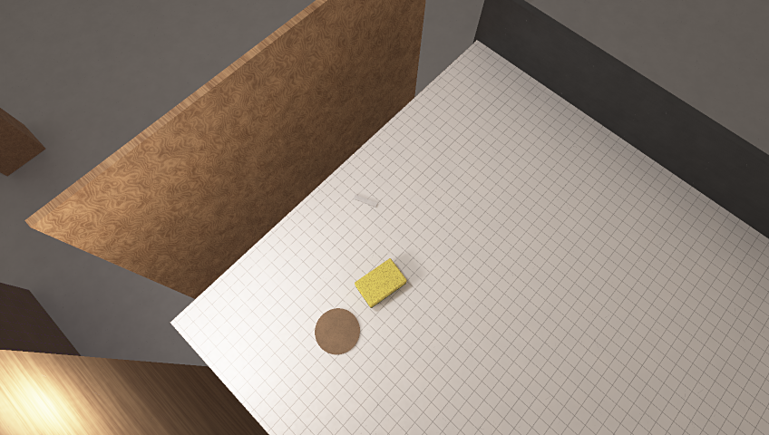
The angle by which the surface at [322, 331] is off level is 0°.
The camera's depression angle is 69°.
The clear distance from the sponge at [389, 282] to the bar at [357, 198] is 14.4 cm.
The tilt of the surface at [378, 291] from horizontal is 0°.
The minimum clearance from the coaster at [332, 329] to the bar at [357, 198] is 26.4 cm.
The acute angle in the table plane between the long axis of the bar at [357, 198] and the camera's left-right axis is 22°.
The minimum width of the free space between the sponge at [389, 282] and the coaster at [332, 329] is 3.9 cm.
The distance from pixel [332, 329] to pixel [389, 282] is 16.7 cm.
